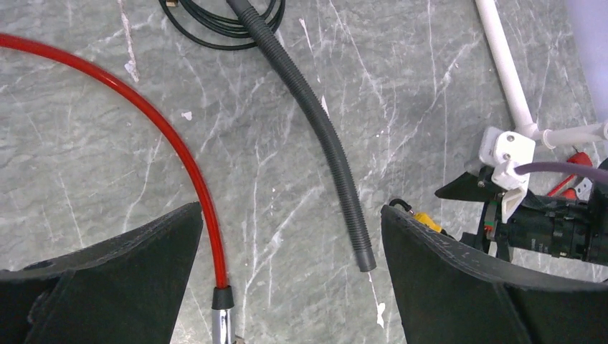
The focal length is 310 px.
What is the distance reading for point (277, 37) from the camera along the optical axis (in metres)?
0.416

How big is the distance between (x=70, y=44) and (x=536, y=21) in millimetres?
777

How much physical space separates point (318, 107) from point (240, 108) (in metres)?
0.099

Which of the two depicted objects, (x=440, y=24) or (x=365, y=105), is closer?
(x=365, y=105)

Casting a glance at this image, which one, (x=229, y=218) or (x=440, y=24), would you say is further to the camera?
(x=440, y=24)

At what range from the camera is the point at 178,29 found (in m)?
0.372

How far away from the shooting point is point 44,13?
330 mm

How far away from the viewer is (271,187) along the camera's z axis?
1.282ft

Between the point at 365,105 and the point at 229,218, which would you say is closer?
the point at 229,218

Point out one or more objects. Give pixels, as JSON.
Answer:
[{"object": "red cable", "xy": [191, 165]}]

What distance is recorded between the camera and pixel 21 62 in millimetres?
318

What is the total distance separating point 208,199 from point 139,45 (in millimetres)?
197

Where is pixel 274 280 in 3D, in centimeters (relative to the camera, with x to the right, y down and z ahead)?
(-3.6, 13.1, 37.9)

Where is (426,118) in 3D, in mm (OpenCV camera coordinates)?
(194, -87, 484)

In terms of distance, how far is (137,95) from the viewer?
0.345 metres

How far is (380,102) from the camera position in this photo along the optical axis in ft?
1.505

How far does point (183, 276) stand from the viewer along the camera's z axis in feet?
0.419

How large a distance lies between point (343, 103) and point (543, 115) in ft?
1.387
